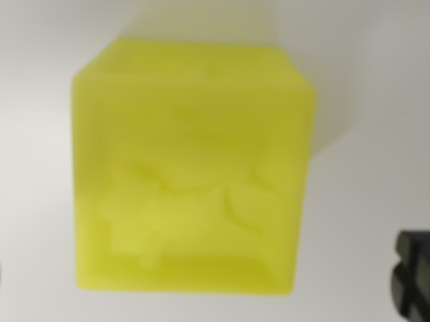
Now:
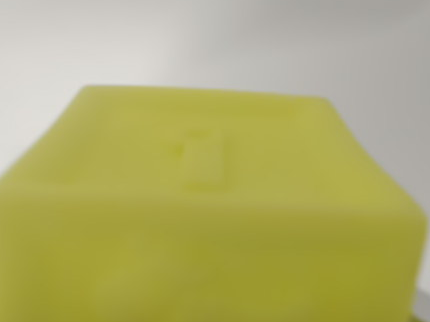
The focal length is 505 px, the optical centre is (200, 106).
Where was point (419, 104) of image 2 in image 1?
out of view
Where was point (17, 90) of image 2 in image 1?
out of view
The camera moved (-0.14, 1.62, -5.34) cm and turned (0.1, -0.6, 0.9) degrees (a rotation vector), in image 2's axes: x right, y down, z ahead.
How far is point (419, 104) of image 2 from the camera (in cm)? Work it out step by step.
Same point in image 1: out of view, so can't triangulate
Depth by eye ~ 22.1 cm
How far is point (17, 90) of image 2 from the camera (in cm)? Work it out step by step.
Same point in image 1: out of view, so can't triangulate
Depth by eye ~ 22.0 cm
